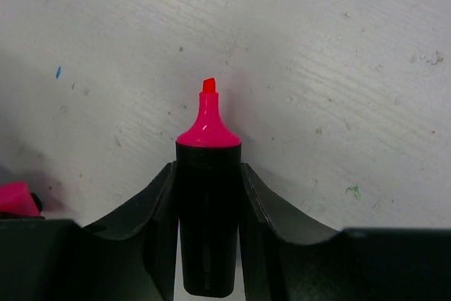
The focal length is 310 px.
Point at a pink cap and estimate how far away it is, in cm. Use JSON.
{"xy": [11, 198], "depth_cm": 14.2}
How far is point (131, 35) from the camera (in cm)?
15.0
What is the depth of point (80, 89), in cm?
15.8
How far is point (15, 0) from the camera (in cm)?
15.6
